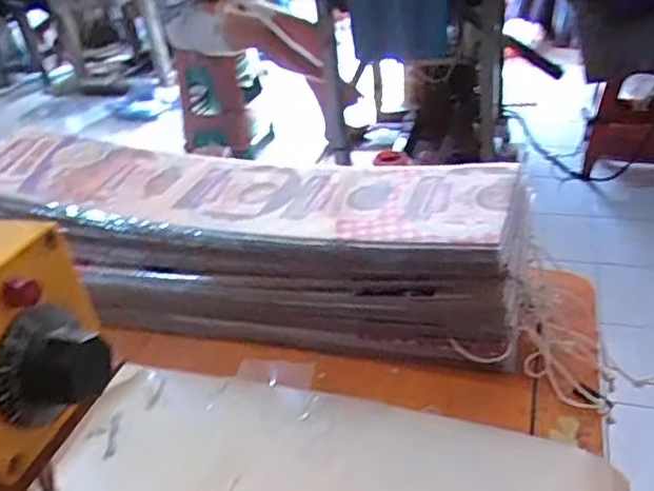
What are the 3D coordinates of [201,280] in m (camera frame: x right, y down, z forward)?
(-0.111, 0.031, 0.560)

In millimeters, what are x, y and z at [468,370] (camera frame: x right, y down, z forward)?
(118, 104, 517)

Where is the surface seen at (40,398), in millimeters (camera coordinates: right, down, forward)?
(-107, 58, 239)

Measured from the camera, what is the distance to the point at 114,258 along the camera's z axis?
23.13 inches

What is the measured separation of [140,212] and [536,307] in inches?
14.07

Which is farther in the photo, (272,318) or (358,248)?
(272,318)

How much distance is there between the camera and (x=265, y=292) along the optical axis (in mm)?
543

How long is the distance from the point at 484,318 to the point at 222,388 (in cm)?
21.5

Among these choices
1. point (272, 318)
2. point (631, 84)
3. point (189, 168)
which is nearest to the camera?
point (272, 318)

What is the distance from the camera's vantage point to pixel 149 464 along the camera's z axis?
0.466m

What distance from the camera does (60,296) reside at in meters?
0.253

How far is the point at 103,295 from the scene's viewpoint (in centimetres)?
60.4

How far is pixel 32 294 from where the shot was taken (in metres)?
0.230

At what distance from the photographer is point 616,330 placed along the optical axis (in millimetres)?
1647

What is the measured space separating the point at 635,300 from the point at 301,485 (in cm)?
161.1

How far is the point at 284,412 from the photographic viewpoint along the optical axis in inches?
18.75

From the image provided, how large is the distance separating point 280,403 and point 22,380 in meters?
0.270

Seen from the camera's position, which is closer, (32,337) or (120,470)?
(32,337)

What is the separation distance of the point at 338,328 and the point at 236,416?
115mm

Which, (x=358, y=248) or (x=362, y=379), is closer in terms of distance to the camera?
(x=358, y=248)

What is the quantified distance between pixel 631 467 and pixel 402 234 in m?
1.182

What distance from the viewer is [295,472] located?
0.443m

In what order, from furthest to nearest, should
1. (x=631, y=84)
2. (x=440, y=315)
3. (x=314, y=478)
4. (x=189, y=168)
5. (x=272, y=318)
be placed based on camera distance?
(x=631, y=84)
(x=189, y=168)
(x=272, y=318)
(x=440, y=315)
(x=314, y=478)
